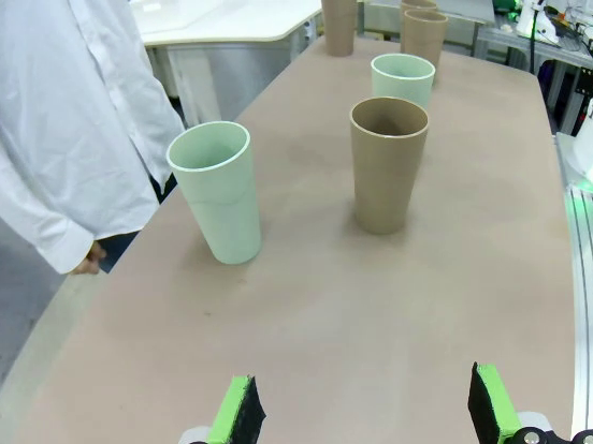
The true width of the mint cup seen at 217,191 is 0.075 meters.
